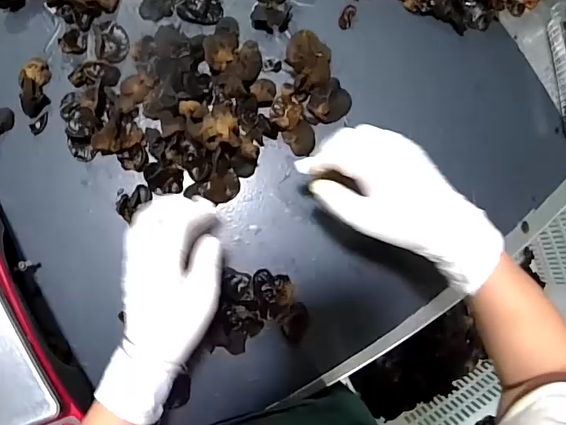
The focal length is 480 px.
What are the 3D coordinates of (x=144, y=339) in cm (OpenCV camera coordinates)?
(-10.0, 10.0, 34.4)

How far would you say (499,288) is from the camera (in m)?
0.323

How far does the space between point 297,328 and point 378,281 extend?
0.313 feet

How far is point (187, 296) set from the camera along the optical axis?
1.154 feet

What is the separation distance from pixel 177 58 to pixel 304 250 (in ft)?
0.748

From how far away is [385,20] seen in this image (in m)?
0.499

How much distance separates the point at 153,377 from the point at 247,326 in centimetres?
13.6

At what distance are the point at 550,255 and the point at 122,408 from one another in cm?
97.1

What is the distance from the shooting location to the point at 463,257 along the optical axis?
0.324m

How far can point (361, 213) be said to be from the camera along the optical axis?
34.8cm

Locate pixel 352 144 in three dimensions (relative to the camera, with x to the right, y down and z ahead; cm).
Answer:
(5.5, -5.0, 36.3)

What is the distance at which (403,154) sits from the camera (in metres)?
0.360

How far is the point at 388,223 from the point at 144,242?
186 millimetres

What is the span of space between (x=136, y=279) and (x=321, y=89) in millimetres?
264

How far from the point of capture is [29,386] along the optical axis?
34.9cm

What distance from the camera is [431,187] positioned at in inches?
13.59

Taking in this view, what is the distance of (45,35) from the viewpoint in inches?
18.27

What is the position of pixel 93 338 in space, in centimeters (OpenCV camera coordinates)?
(-18.6, 13.6, 45.1)
